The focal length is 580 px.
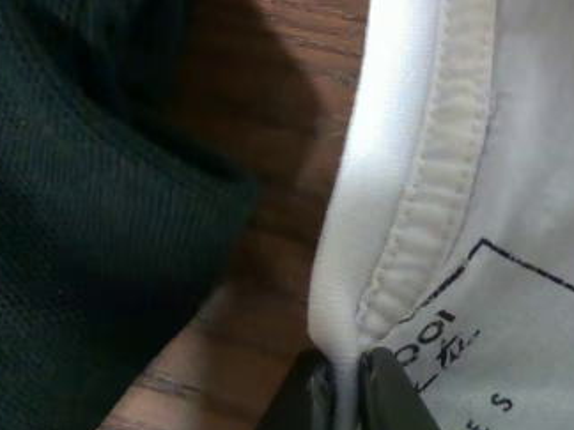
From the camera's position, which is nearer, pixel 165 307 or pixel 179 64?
pixel 165 307

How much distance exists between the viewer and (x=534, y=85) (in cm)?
9.6

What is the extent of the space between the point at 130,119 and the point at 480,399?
6.9 cm

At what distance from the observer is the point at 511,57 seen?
0.10 m

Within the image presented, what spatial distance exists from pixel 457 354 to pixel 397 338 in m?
0.01

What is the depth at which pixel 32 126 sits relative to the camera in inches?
2.59

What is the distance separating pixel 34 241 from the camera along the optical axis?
2.90 inches

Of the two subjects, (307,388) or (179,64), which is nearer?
(307,388)

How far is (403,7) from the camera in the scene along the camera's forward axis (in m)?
0.10

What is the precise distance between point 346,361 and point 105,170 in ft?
0.16

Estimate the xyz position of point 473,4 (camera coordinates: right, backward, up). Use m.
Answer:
(0.034, -0.098, 0.038)

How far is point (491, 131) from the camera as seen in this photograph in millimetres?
97

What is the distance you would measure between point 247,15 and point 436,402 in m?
0.08

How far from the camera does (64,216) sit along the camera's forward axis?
0.236 feet

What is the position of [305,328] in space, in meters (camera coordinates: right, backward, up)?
(0.004, -0.101, -0.019)

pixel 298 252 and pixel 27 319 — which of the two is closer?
pixel 27 319

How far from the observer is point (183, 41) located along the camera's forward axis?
10.9 centimetres

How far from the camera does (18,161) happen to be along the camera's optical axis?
0.226 feet

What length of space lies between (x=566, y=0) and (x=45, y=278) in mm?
94

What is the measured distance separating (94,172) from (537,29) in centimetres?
7.8

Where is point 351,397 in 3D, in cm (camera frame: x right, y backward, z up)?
(1.0, -9.2, -2.9)
